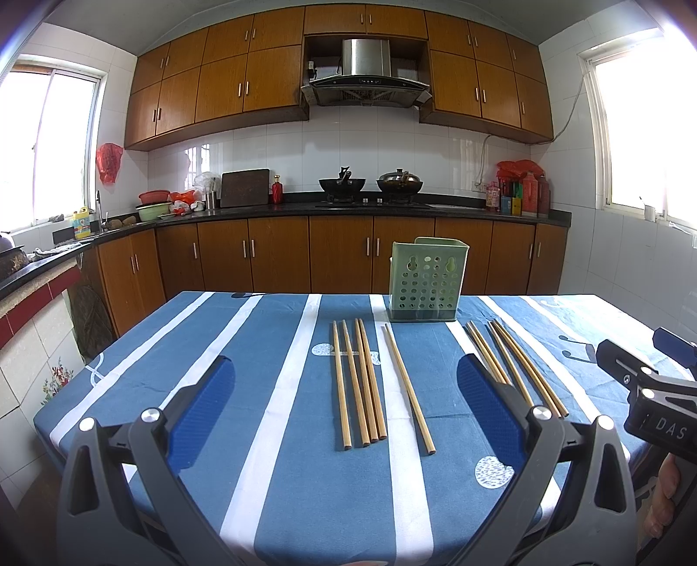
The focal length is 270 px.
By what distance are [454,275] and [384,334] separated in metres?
0.161

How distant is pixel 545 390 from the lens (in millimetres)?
260

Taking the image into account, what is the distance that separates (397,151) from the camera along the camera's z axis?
1924 mm

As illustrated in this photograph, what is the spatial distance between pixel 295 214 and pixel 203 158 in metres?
1.246

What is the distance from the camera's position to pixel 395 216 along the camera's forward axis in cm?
153.3

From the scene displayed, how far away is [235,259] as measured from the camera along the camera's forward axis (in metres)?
1.613

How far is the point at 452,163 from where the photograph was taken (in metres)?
1.943

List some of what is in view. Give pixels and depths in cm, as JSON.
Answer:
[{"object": "green perforated utensil holder", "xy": [425, 281], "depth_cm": 45.0}, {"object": "table", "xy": [183, 348], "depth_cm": 36.0}]

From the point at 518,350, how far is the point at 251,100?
2006 millimetres

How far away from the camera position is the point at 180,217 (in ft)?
5.476

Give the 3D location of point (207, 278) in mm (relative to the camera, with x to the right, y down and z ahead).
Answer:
(-960, -37, 1654)

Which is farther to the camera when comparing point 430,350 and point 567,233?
point 567,233

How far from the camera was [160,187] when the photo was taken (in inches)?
77.79

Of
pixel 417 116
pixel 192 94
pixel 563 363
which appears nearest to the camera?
pixel 563 363

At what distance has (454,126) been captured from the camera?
1.824 metres

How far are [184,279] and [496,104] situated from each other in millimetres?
2640

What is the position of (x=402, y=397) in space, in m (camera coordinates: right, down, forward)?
(0.064, 0.133, 0.291)

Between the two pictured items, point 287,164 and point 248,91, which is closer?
point 248,91
